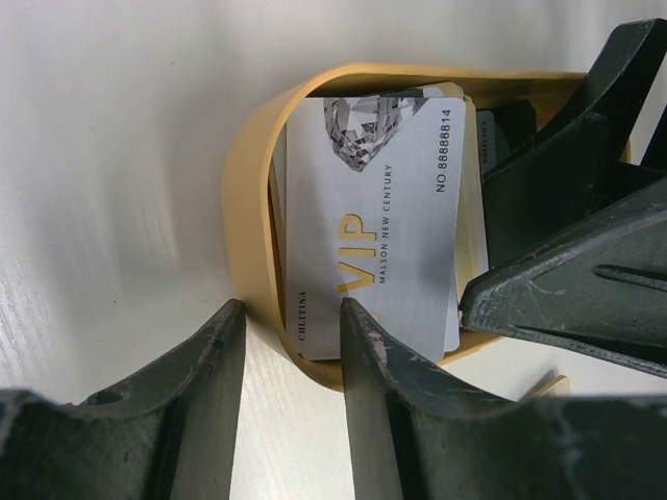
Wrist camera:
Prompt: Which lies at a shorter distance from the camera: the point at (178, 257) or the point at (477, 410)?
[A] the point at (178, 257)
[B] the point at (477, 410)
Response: B

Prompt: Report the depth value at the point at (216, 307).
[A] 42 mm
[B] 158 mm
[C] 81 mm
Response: B

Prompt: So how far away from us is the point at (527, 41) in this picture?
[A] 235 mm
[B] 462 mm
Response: A

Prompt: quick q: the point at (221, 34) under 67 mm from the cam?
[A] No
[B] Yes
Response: A

